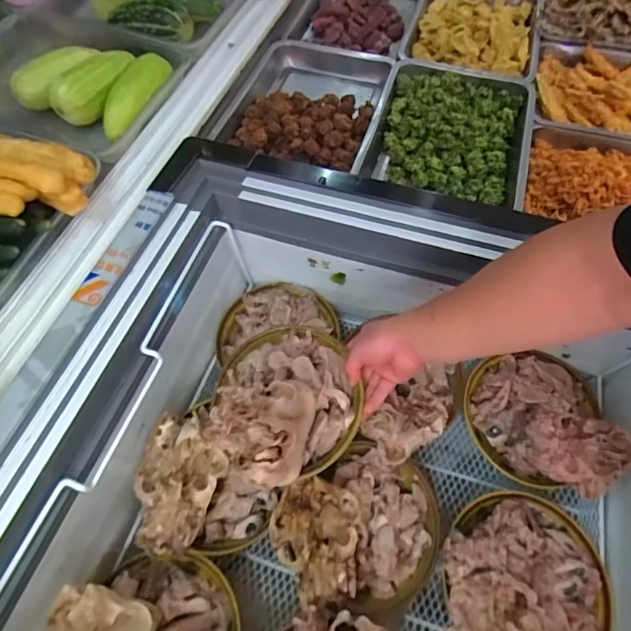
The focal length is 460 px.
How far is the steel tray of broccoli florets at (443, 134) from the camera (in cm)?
78.8
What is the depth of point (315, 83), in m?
0.79
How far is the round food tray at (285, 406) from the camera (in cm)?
55.6
